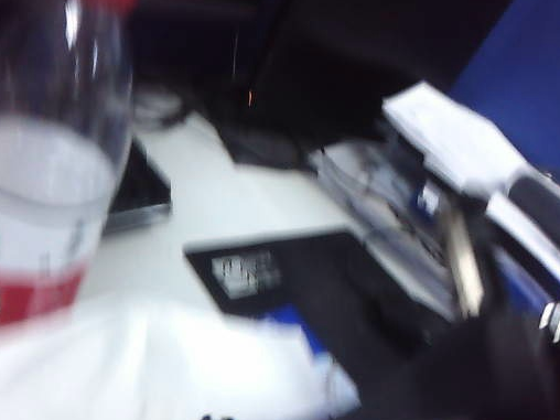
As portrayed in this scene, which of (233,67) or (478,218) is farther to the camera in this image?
(233,67)

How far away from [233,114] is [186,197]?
0.620 ft

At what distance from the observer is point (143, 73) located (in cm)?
60.8

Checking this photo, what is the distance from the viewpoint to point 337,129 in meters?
0.687

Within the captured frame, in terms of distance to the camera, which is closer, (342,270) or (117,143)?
(117,143)

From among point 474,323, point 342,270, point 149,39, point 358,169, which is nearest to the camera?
point 474,323

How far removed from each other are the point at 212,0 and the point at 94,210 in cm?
32.6

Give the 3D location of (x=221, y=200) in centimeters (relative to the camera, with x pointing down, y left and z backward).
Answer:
(-1.0, 5.9, -50.0)

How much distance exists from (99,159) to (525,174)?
0.482 metres

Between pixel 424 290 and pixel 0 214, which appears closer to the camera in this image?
pixel 0 214

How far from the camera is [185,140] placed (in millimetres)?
555

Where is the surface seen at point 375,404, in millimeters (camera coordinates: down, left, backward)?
(52, -26, -135)

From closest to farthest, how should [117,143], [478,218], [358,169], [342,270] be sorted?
1. [478,218]
2. [117,143]
3. [342,270]
4. [358,169]

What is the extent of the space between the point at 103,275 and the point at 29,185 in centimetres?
17.4

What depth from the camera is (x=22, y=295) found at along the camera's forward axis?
22.1 cm

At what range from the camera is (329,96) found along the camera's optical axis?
0.633 m

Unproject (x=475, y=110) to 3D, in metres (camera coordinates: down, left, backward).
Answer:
(-0.146, -0.287, -0.752)

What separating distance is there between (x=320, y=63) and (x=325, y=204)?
0.540 ft

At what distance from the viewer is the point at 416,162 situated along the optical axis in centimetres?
57.9

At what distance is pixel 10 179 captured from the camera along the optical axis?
0.625ft

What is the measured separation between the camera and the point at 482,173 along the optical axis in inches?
22.89

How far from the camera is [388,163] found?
64.2 centimetres
